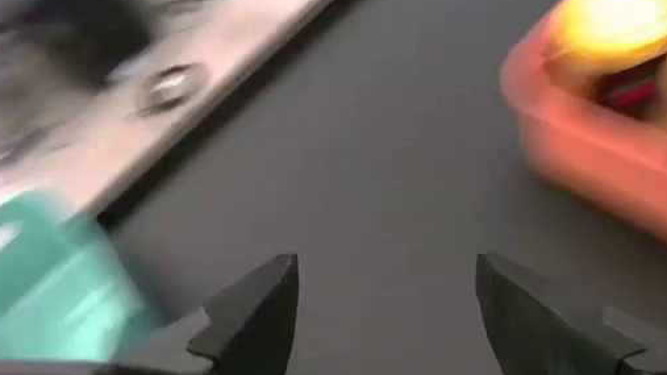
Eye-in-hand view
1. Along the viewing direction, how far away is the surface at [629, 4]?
Estimated at 20.1cm.
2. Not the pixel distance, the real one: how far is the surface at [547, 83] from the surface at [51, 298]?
Roughly 42.9cm.
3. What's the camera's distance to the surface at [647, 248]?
24.4cm from the camera.
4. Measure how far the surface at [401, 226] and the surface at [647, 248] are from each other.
About 14.9cm.
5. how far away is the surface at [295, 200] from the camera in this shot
It's 34.8cm away.
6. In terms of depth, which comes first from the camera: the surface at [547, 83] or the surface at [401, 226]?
Closer: the surface at [547, 83]
